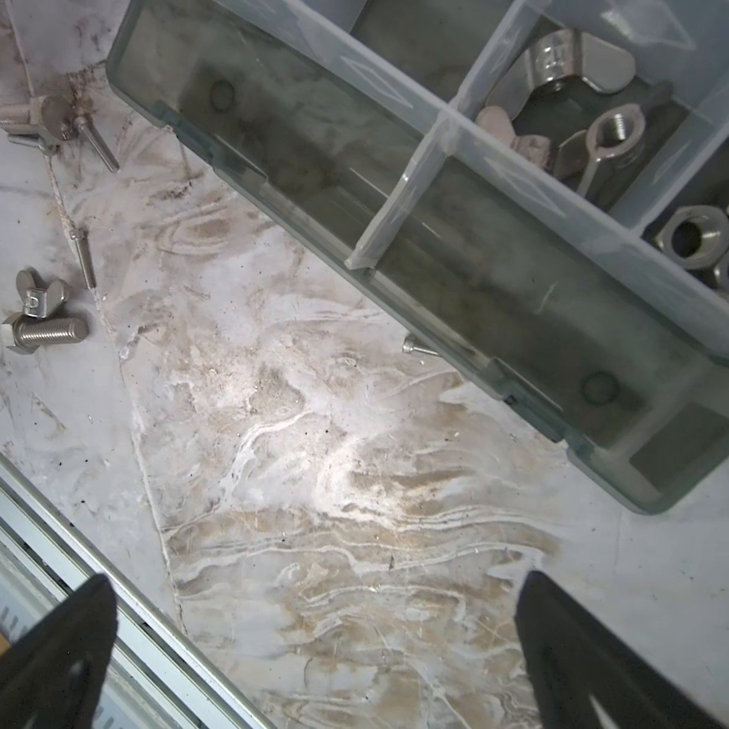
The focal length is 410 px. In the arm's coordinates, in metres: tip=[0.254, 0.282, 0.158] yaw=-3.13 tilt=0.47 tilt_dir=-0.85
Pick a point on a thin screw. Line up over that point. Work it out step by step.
Thin screw: at (84, 256)
Going straight down, the gripper lands at: (393, 428)
Error right in the picture ≈ -0.199 m
Error up in the picture ≈ 0.094 m
Picture right, in the arm's axes = (cos(yaw), sin(yaw)) = (cos(-3.13), sin(-3.13)) = (-1.000, -0.012)
Picture up, in the arm's axes = (-sin(yaw), cos(yaw)) = (0.012, -1.000)
Move = error right * picture right + error up * picture up = -0.199 * (-1.000, -0.012) + 0.094 * (0.012, -1.000) = (0.200, -0.092) m
Target = tip + move = (0.254, 0.282) + (0.200, -0.092) = (0.454, 0.190) m
Length of the move = sqrt(0.200^2 + (-0.092)^2) = 0.220 m
Lined up to begin with (within 0.02 m)? 0.220 >= 0.02, so no
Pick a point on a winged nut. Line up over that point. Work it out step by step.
Winged nut: at (36, 301)
Going straight down, the gripper lands at: (393, 428)
Error right in the picture ≈ -0.229 m
Error up in the picture ≈ 0.068 m
Picture right, in the arm's axes = (cos(yaw), sin(yaw)) = (cos(-3.13), sin(-3.13)) = (-1.000, -0.012)
Picture up, in the arm's axes = (-sin(yaw), cos(yaw)) = (0.012, -1.000)
Move = error right * picture right + error up * picture up = -0.229 * (-1.000, -0.012) + 0.068 * (0.012, -1.000) = (0.230, -0.065) m
Target = tip + move = (0.254, 0.282) + (0.230, -0.065) = (0.484, 0.217) m
Length of the move = sqrt(0.230^2 + (-0.065)^2) = 0.239 m
Lined up to begin with (within 0.02 m)? 0.239 >= 0.02, so no
